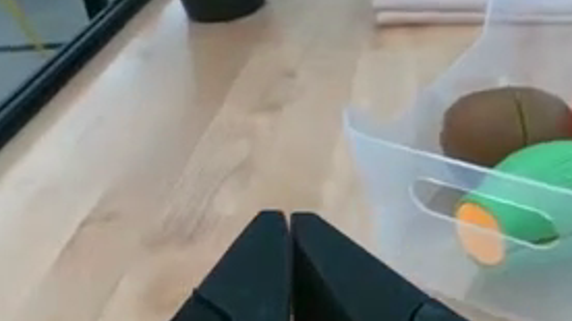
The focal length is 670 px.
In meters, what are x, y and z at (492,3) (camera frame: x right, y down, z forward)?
(0.160, -0.124, 0.534)

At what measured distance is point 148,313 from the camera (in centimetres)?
32.6

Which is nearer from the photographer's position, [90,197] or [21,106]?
[90,197]

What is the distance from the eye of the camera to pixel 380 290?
0.258 ft

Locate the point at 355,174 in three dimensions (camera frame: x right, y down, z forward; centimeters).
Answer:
(3.9, 0.8, 39.8)

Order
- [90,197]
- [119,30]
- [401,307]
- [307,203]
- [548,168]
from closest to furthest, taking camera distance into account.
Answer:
[401,307] → [548,168] → [307,203] → [90,197] → [119,30]

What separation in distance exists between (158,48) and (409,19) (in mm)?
223

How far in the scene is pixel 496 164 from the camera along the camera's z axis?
31.1cm

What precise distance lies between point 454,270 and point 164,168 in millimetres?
205

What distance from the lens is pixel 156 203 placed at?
0.402 meters

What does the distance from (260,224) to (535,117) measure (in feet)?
0.870

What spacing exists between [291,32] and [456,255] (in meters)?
0.332

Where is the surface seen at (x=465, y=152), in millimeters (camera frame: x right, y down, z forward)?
(88, -4, 342)

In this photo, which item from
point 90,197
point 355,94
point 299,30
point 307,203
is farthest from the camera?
point 299,30

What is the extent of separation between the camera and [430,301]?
76 mm

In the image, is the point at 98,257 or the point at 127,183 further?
the point at 127,183

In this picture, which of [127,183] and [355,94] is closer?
[127,183]

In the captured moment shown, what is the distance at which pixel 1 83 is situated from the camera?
2686 millimetres

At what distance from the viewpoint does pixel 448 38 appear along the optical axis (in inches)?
20.82

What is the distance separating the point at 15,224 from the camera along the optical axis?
1.323 ft

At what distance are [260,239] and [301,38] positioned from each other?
1.615ft

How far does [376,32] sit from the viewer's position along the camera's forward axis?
1.832ft

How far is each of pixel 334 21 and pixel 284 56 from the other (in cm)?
7.4
